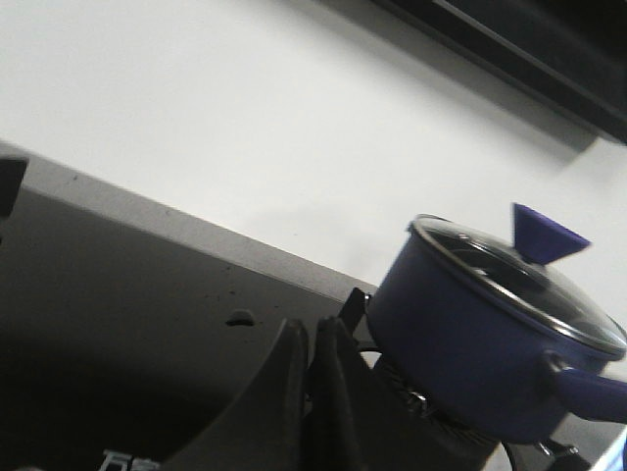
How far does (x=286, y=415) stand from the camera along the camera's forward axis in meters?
0.072

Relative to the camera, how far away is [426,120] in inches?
22.76

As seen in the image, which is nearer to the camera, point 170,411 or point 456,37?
point 170,411

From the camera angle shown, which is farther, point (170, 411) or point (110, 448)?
point (170, 411)

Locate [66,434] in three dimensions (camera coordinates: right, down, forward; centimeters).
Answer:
(-12.9, 11.3, 25.4)

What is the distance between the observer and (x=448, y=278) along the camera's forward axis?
0.313 meters

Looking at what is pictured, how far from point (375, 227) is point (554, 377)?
0.362 meters

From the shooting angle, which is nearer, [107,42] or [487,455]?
[487,455]

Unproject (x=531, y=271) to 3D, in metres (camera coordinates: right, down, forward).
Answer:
(0.149, 0.038, 0.334)

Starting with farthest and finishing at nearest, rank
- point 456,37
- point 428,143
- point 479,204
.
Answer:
point 479,204 → point 428,143 → point 456,37

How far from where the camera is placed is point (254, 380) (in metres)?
0.083

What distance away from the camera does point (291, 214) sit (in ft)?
1.964

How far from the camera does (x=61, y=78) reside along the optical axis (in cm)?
50.1

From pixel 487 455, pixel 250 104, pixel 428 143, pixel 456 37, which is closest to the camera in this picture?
pixel 487 455

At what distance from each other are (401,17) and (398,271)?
274 millimetres

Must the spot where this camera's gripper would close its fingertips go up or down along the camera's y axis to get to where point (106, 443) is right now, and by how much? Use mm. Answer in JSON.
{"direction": "down", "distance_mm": 87}

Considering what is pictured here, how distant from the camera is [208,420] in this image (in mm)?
306

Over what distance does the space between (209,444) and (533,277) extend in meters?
0.310

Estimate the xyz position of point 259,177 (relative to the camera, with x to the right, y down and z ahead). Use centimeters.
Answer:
(-6.5, -4.6, 57.4)

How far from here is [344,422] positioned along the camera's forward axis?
0.236 feet

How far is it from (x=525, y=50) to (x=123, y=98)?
423 millimetres

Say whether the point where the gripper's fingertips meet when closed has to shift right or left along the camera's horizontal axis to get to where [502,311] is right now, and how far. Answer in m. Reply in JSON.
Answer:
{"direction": "right", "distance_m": 0.112}

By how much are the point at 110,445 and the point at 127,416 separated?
0.023 metres

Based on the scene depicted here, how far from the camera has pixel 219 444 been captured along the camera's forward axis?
6.4 centimetres

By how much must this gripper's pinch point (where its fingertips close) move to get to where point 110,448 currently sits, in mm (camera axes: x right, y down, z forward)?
(-107, 90, 141)

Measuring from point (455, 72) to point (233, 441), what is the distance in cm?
56.3

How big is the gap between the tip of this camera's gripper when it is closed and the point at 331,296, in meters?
0.441
